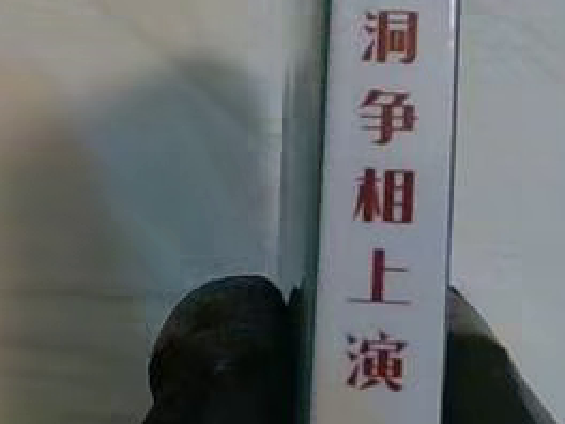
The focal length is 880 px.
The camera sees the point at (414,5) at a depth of 0.067 metres.
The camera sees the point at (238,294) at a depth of 0.086 metres.
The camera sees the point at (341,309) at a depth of 0.063 metres.
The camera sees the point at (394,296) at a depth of 0.063 metres.
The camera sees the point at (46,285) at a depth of 0.200 metres.
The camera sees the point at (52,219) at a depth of 0.210 metres.
